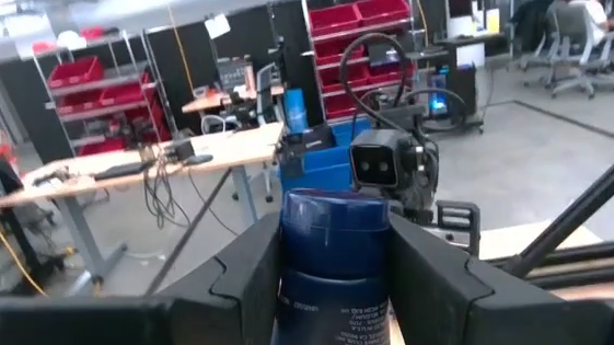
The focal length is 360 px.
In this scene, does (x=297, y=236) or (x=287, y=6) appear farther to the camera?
(x=287, y=6)

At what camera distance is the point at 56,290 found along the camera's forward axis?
91.34 inches

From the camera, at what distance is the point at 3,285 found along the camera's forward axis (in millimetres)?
2167

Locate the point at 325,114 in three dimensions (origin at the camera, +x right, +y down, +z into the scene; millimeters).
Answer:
(217, -686, 4196)

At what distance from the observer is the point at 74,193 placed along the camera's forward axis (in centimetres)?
186.1

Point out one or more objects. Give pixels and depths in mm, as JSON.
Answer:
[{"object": "small dark blue tube", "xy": [335, 271], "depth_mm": 88}]

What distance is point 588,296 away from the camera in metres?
0.54

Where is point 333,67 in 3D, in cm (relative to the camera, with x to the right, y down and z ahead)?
(30.0, -121.3, 408.5)

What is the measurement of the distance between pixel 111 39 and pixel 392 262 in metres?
5.18

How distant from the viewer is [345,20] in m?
4.00

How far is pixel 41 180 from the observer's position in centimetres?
210.0

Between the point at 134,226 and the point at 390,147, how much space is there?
10.786ft

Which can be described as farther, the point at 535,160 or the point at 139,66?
the point at 139,66

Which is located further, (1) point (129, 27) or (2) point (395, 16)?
(1) point (129, 27)

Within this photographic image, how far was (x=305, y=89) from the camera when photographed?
4.34 metres

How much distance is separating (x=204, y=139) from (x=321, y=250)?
238.5 centimetres

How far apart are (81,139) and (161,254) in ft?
9.04

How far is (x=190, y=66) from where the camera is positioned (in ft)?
14.84
